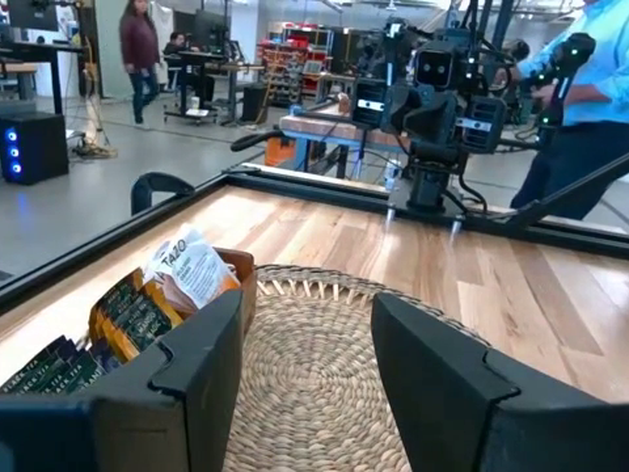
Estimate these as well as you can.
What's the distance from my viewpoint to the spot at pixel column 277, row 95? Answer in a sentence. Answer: The spot at pixel column 277, row 95 sits about 495.7cm away.
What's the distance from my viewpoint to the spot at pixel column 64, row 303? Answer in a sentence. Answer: The spot at pixel column 64, row 303 sits about 36.6cm away.
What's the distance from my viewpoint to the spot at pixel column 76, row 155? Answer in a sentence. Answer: The spot at pixel column 76, row 155 sits about 406.7cm away.
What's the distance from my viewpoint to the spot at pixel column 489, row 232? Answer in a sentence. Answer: The spot at pixel column 489, row 232 sits about 75.6cm away.
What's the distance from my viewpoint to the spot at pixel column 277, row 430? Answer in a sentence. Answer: The spot at pixel column 277, row 430 sits about 26.7cm away.
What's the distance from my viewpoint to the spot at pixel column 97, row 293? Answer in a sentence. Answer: The spot at pixel column 97, row 293 sits about 38.9cm away.
